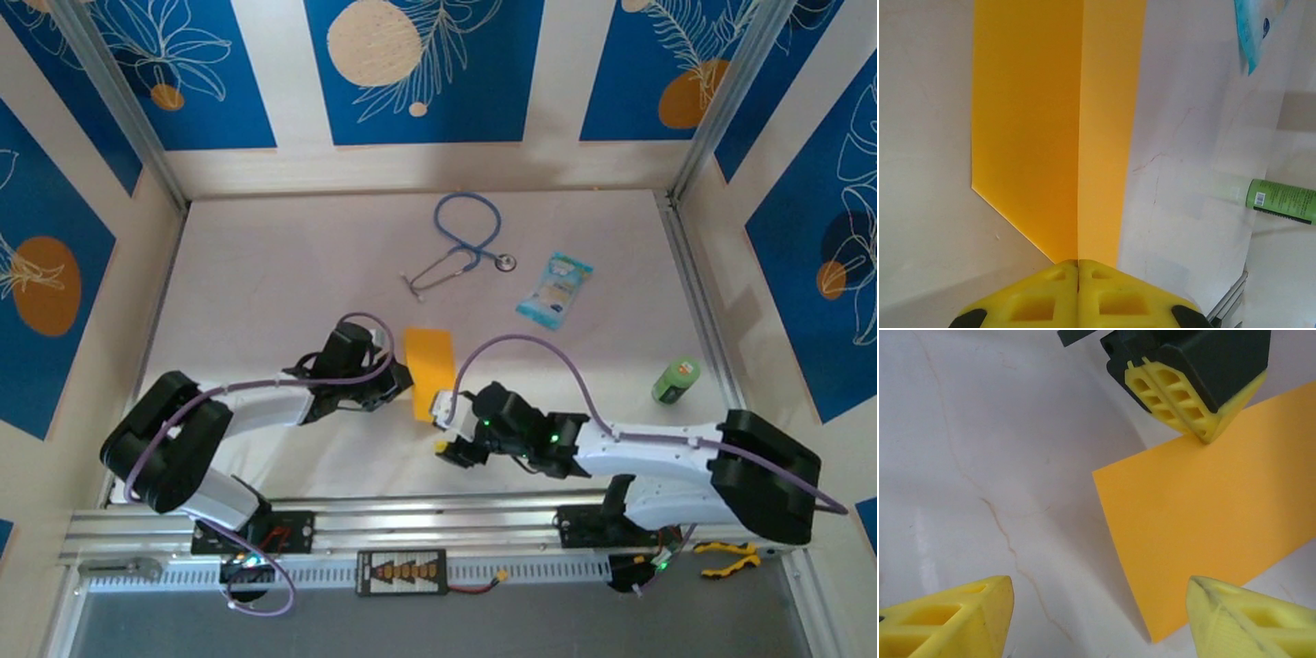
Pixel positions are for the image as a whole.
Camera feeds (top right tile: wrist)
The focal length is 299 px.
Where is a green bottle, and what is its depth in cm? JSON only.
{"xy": [1282, 201], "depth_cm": 43.0}
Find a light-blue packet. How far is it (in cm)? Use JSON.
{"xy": [1259, 22], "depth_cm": 29.3}
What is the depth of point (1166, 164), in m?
0.220
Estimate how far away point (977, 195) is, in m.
0.107
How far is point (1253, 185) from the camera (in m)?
0.460
